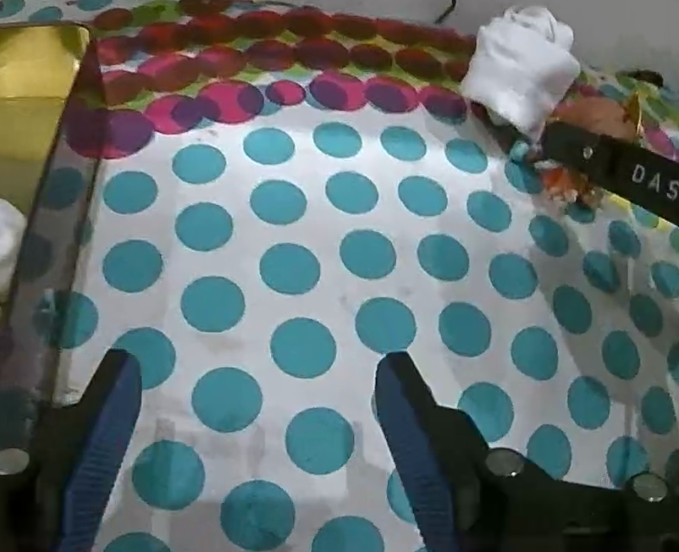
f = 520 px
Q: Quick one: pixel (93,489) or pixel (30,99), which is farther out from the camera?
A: Pixel (30,99)
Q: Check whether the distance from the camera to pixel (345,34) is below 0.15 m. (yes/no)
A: No
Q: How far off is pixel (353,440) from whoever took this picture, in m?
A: 0.181 m
